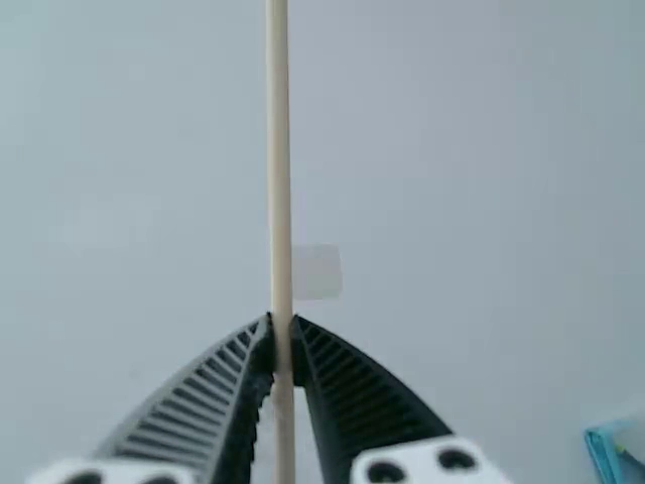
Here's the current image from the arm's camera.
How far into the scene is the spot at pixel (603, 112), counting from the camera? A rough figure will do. Maybe 23 in.
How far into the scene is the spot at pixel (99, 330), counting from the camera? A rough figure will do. Maybe 17 in.
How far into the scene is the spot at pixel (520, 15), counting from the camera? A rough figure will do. Maybe 22 in.
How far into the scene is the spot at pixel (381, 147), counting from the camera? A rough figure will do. Maybe 20 in.
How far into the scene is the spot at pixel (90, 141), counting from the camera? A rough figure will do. Maybe 18 in.
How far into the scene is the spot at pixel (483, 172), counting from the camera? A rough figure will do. Maybe 21 in.
